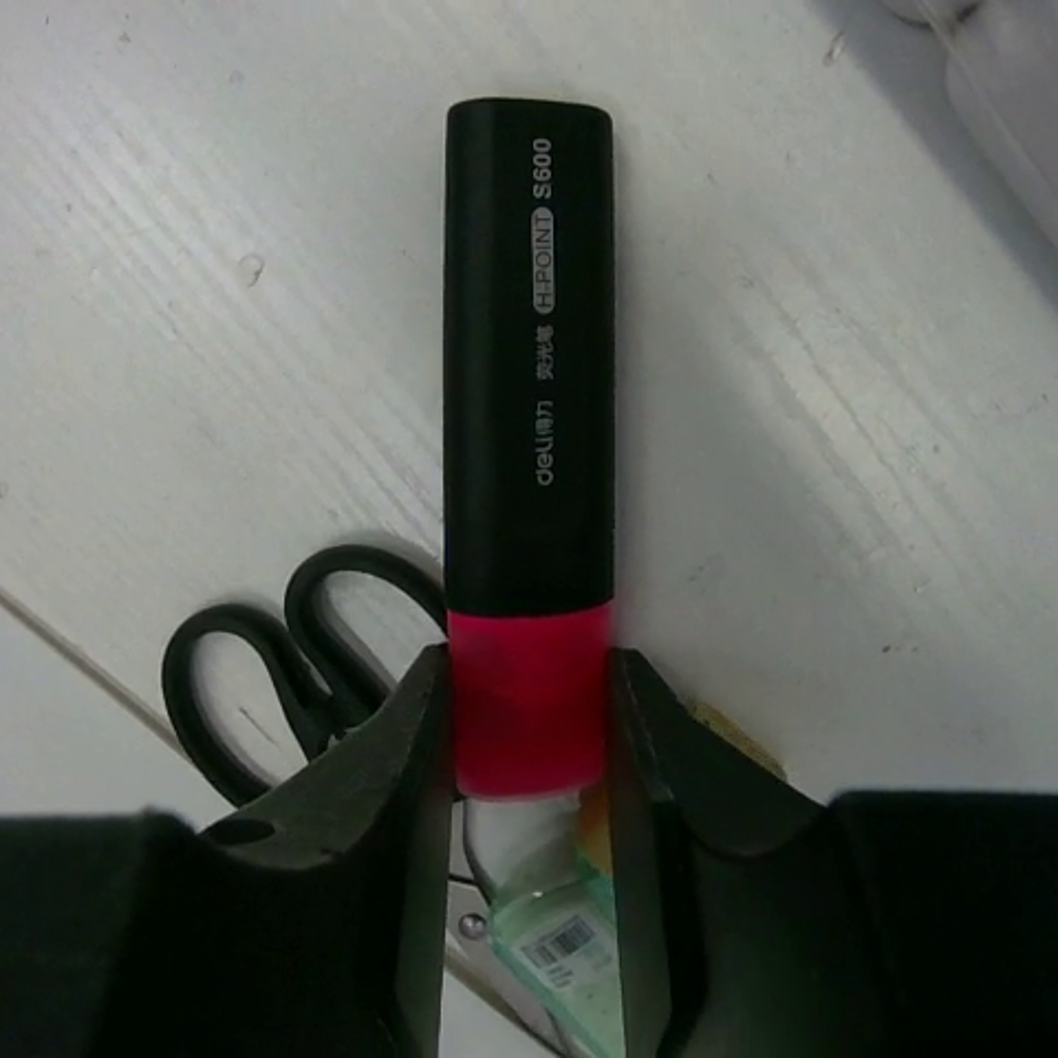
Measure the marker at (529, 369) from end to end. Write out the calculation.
True span ≈ 10.2 cm
Edge pixels: (529, 102), (529, 796)
Span in the image = 796 − 102 = 694 px
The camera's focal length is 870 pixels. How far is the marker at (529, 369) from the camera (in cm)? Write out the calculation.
Distance from the camera = focal length × true span / span in the image = 870 × 10.2 / 694 = 12.8 cm
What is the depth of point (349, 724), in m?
0.16
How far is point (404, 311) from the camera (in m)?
0.14
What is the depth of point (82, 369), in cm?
14.7
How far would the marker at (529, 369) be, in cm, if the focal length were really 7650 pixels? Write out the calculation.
Distance from the camera = focal length × true span / span in the image = 7650 × 10.2 / 694 = 112.4 cm
